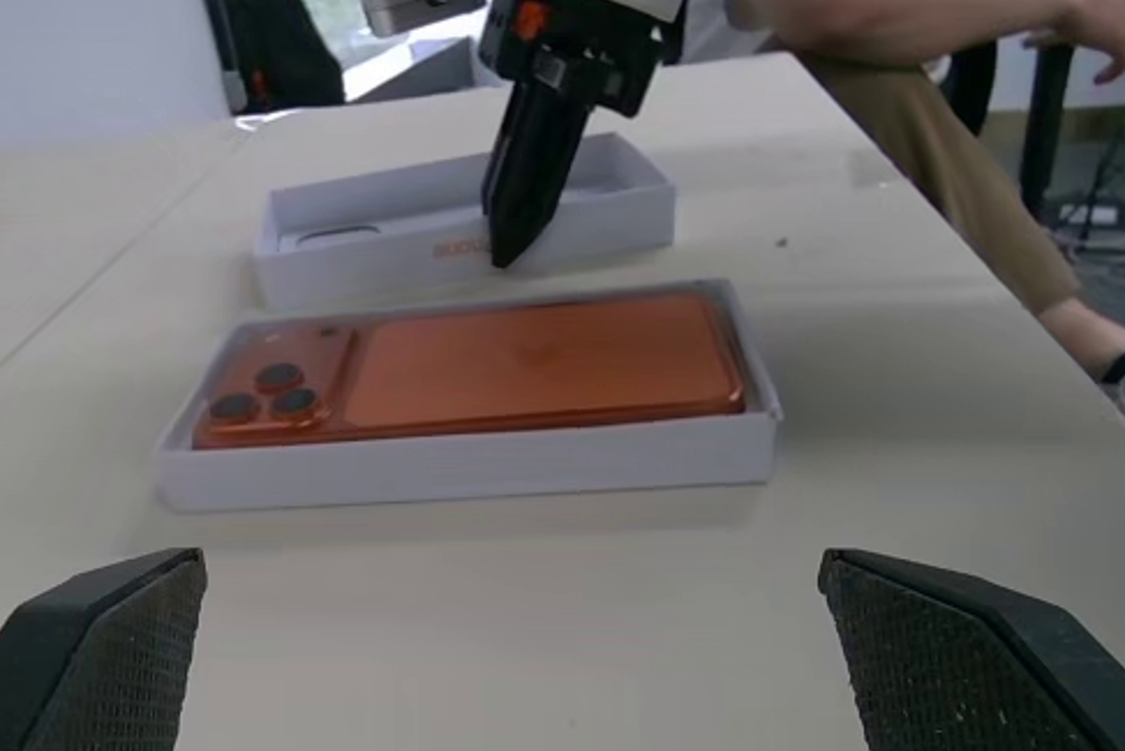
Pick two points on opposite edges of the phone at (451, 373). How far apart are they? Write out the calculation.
True size ≈ 16.2 cm
Endpoints: (212, 391), (735, 352)
Size in pixels = √((735 − 212)² + (391 − 352)²) = 524 px
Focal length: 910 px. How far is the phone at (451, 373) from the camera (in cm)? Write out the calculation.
Depth = focal length × true size ÷ size in pixels = 910 × 16.2 ÷ 524 = 28.1 cm
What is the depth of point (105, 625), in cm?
7.5
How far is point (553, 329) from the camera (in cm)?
29.8
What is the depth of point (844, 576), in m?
0.10
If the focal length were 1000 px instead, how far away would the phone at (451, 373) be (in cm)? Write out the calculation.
Depth = focal length × true size ÷ size in pixels = 1000 × 16.2 ÷ 524 = 30.9 cm
